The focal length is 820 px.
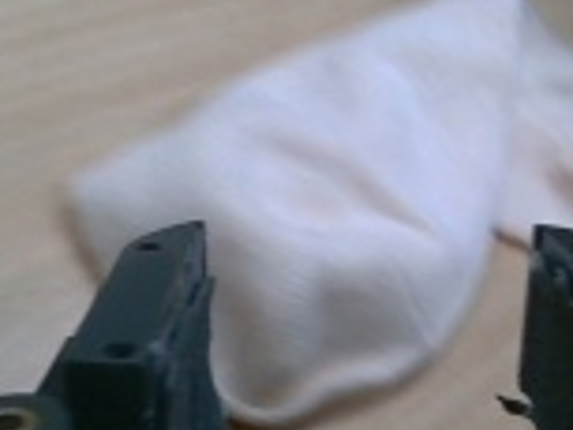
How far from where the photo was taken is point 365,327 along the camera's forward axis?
0.399 ft

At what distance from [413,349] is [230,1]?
0.097m

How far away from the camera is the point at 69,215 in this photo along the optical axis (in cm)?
14.3

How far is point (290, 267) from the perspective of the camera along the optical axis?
0.358 feet

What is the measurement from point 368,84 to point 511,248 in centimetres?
5.5

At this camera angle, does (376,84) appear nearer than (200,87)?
Yes

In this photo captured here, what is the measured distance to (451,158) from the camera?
14.7cm

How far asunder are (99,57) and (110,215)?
0.168 feet

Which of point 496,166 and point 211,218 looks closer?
point 211,218

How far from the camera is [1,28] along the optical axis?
0.164 meters

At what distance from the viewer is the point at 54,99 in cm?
15.8

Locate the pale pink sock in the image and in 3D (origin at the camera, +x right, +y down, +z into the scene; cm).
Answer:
(376, 226), at (1.3, 0.2, 12.1)

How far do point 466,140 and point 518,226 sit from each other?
0.034 meters

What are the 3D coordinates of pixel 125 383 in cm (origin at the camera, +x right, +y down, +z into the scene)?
(-1.4, 1.5, 6.9)

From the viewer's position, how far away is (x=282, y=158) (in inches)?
4.89

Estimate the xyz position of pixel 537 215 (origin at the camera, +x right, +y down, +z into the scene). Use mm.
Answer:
(57, 0, 184)

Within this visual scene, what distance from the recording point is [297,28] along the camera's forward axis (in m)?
0.197
